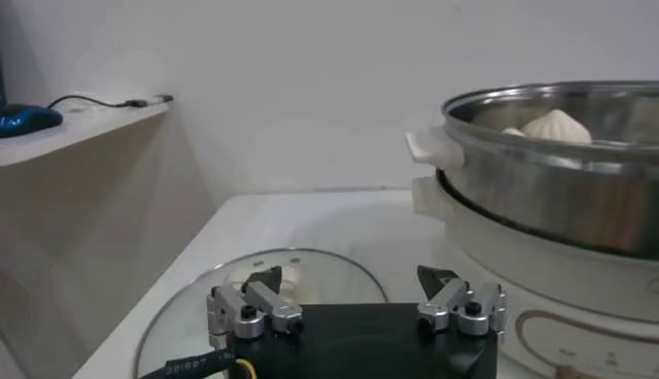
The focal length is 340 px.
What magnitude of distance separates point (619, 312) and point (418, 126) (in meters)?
0.46

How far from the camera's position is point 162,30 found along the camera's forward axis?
2.048ft

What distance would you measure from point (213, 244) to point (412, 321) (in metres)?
0.46

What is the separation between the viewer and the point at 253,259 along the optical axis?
0.50 m

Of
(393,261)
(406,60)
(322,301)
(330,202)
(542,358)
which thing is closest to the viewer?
(542,358)

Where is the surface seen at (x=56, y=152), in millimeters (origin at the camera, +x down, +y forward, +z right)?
(-87, 734, -607)

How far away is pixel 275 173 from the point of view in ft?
2.35

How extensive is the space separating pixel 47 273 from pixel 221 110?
67.6 cm

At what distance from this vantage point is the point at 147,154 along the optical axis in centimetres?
72.2

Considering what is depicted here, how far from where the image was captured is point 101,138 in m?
0.71

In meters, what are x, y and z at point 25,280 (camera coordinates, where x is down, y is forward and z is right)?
(0.233, 0.891, -0.818)

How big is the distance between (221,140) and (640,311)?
669mm

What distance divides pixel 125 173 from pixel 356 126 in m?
0.52

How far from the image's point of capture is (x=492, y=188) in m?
0.27

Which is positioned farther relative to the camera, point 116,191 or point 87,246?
point 87,246

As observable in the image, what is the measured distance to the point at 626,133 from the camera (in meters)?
0.40

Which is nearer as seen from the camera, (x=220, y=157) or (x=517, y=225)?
(x=517, y=225)

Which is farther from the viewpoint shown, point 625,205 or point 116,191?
point 116,191

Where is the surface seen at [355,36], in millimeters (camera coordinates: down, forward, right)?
(-275, 594, 41)

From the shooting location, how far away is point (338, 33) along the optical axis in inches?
23.43

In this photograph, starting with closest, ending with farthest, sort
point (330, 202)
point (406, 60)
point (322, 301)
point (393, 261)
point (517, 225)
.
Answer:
point (517, 225) → point (322, 301) → point (393, 261) → point (406, 60) → point (330, 202)

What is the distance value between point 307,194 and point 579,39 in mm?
551

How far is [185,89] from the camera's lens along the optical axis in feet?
2.18
